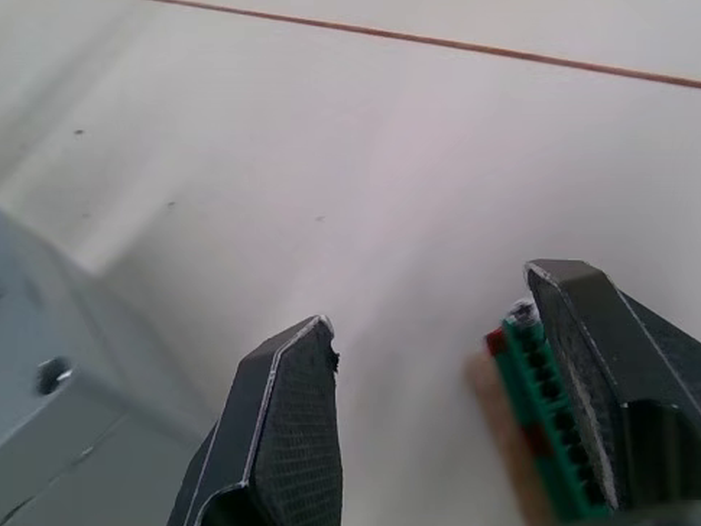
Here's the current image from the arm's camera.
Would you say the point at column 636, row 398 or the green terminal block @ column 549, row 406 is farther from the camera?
The more distant is the green terminal block @ column 549, row 406.
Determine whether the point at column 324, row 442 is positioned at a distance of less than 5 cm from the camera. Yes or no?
No.
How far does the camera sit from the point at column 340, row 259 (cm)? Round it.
Close to 15 cm.
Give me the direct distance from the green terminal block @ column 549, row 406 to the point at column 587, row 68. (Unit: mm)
I'd say 123 mm.
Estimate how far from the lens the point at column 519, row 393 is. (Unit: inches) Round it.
Looks like 4 in.
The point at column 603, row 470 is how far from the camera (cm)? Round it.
Roughly 7 cm.
